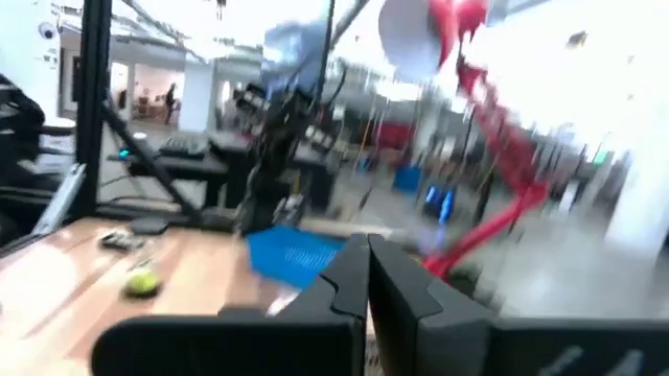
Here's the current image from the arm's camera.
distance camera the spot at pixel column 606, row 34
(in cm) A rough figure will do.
388 centimeters

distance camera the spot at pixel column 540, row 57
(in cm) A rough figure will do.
399 centimeters

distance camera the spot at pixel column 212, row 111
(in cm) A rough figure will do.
401 centimeters

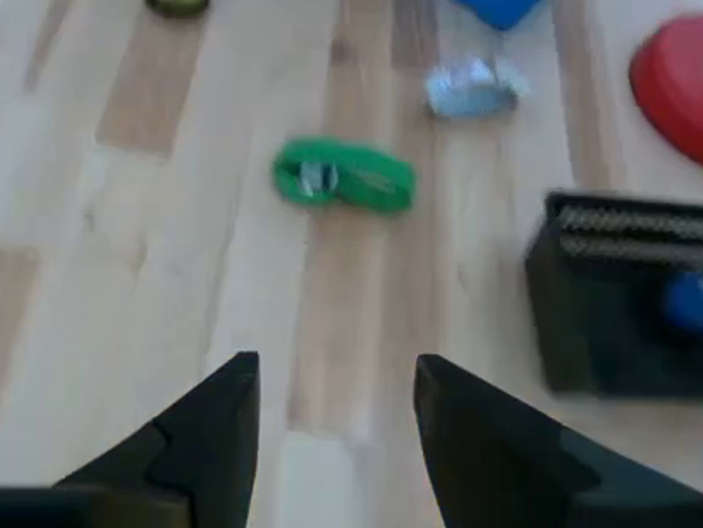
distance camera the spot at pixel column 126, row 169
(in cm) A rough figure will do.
31 centimeters

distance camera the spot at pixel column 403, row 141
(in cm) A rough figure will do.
38 centimeters

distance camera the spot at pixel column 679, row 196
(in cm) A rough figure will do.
42 centimeters

